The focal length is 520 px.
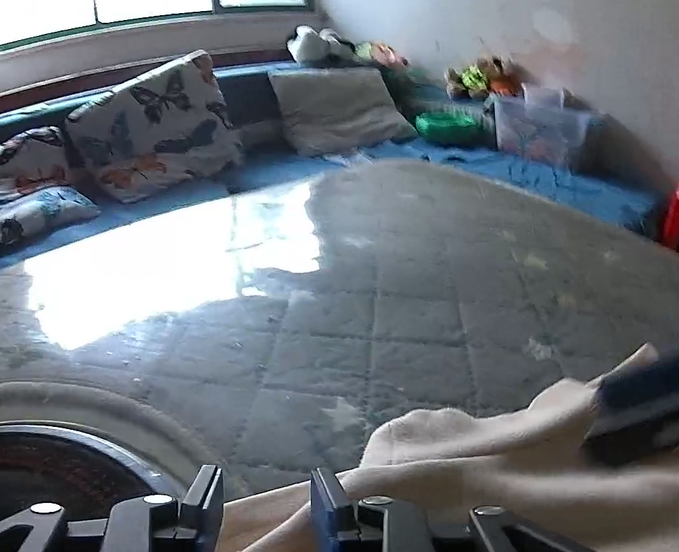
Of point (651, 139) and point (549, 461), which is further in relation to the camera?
point (651, 139)

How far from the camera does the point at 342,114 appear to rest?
2216 mm

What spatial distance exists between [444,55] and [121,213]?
1.823 m

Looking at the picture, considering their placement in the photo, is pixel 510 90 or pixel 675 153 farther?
pixel 510 90

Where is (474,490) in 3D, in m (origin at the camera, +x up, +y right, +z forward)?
(-0.078, 0.053, 0.178)

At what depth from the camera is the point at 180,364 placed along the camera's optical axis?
266mm

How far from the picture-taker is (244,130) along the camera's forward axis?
81.93 inches

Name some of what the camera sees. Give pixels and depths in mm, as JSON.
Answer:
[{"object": "grey quilted table", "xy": [333, 318], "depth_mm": 309}, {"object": "cream garment", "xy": [541, 490], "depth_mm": 175}]

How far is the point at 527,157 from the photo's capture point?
6.597 feet

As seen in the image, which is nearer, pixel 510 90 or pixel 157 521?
pixel 157 521

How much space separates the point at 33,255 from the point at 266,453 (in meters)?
1.284

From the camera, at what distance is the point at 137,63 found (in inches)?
87.96

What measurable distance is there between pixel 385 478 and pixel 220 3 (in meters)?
3.070

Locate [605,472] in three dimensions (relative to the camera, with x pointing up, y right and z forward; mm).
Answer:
(-83, 124, 200)

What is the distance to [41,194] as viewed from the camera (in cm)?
142.8

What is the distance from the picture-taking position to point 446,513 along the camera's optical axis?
0.564 feet

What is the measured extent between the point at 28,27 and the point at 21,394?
8.611ft

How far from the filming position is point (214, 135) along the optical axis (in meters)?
1.876
